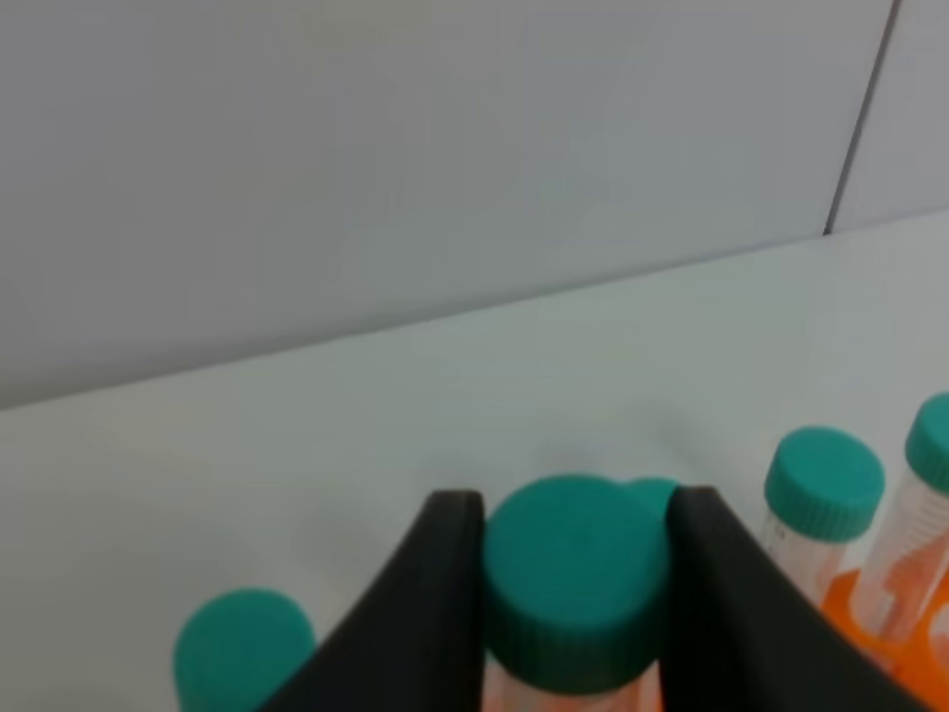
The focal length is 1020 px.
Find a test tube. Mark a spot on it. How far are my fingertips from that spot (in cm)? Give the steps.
Where the fingertips would meet: pixel (576, 562), depth ≈ 12.4 cm
Test tube: pixel (572, 576), depth ≈ 9.9 cm
Ahead = object depth - fingertip depth = 9.9 - 12.4 = -2.5 cm
Right of the fingertips ≈ -0.1 cm
Down from the fingertips ≈ -0.5 cm
Total distance = √(ahead² + right² + down²) = √((-2.5)² + (-0.1)² + (-0.5)²) = 2.6 cm
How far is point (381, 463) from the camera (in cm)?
36.2
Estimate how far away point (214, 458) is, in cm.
35.8
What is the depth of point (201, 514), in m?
0.339
